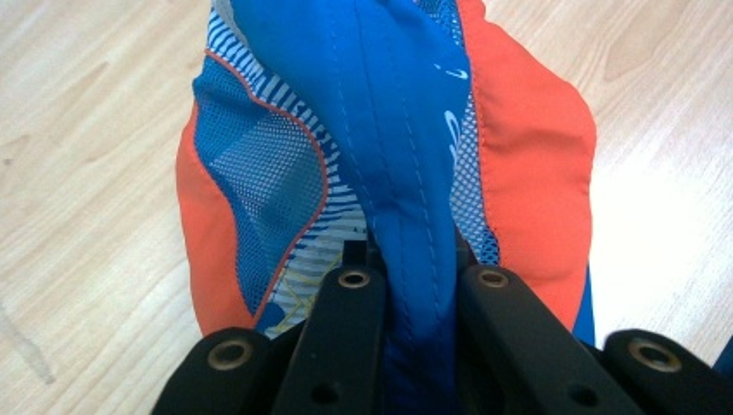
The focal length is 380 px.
Q1. Depth reading at pixel 642,33?
A1. about 23.9 centimeters

Q2. From the camera, how far is pixel 201,23?
A2. about 27.0 centimeters

Q3. How far does pixel 87,350 lie from the point of view of this shot?
A3. about 21.4 centimeters

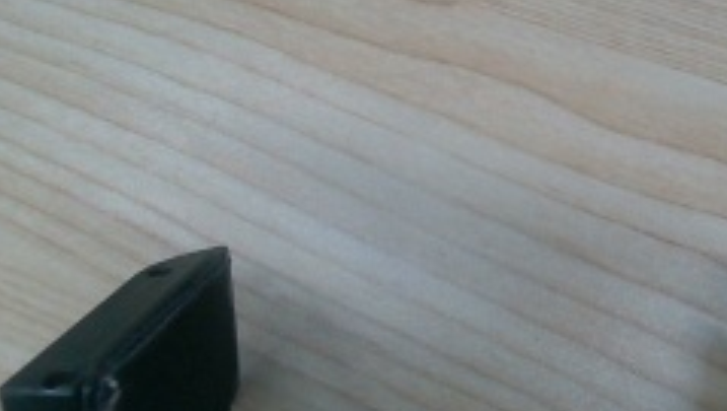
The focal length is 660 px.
Q4. Depth reading at pixel 725,382?
A4. about 9.4 centimeters

Q5. From the camera, how far is pixel 220,16?
A5. about 14.5 centimeters

Q6. How far does pixel 363,98 lie from the point of view of this shot?
A6. about 13.0 centimeters

